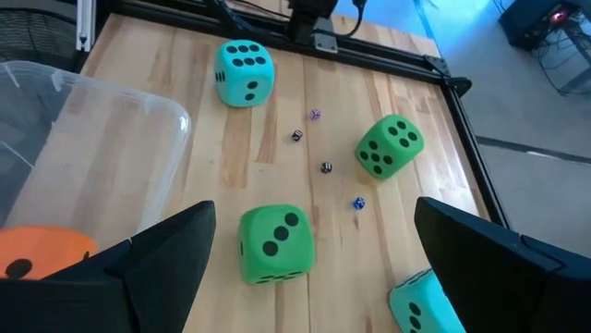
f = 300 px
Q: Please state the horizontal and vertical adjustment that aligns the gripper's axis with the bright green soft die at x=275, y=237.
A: It's 3.2 centimetres left and 14.0 centimetres down.
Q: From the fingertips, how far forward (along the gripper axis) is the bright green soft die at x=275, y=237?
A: 19.3 centimetres more.
